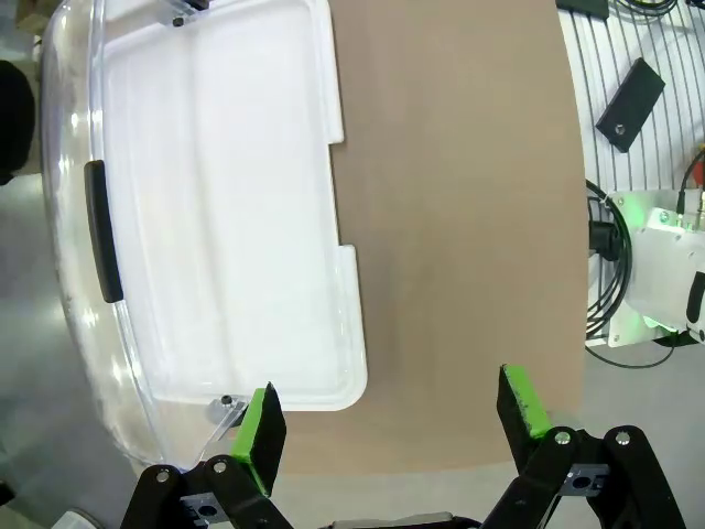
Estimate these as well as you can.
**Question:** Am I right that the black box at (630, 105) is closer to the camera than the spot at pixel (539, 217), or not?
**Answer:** no

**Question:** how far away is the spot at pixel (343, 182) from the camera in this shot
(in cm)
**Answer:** 39 cm

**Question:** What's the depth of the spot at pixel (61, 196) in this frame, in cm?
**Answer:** 23 cm

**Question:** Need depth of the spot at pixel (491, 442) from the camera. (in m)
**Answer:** 0.44 m

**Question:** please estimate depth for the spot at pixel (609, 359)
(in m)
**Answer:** 0.53 m

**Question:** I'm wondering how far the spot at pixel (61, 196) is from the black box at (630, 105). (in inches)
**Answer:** 26 in

